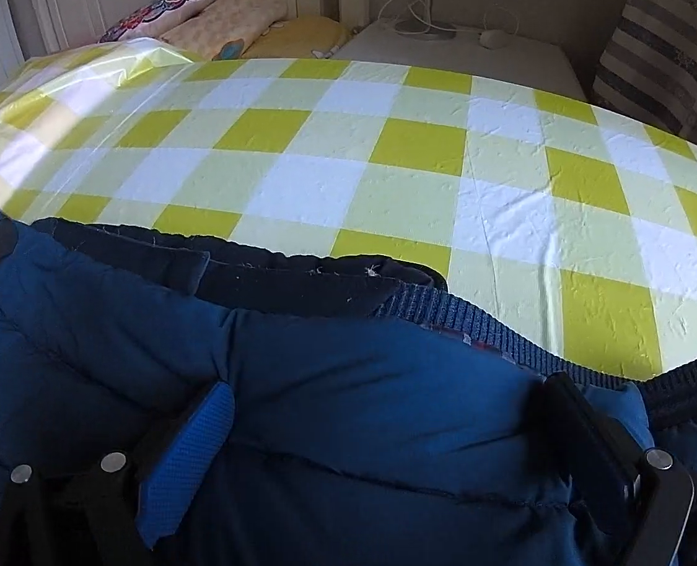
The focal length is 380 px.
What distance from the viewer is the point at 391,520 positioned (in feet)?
0.279

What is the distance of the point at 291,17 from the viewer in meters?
0.851

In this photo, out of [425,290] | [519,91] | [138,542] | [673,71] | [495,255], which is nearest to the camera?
[138,542]

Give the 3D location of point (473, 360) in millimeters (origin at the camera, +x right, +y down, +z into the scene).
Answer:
(37, 23, 108)

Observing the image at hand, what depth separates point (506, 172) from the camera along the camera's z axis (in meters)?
0.221

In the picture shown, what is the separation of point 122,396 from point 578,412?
14.2 centimetres

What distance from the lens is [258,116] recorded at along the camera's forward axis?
0.275m

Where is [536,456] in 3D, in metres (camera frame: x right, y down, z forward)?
(0.053, 0.051, 0.092)

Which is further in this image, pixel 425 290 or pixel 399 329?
pixel 425 290

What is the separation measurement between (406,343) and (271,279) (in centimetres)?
6.0

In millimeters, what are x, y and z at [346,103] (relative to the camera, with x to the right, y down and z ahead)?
(-4, -140, 276)

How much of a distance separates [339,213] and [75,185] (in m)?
0.233

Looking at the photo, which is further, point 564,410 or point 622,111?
point 622,111

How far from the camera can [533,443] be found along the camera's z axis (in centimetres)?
9.5

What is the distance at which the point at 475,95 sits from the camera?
28.0cm

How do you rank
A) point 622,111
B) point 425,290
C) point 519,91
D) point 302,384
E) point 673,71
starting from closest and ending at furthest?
point 302,384 < point 425,290 < point 519,91 < point 673,71 < point 622,111

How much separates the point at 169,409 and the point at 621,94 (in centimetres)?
80.7

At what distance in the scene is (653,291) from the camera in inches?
6.39

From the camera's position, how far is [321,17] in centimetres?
83.2

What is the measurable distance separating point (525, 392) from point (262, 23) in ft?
3.236

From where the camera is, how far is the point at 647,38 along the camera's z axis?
0.423 meters

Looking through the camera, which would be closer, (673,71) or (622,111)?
(673,71)

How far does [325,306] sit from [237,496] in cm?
7.0
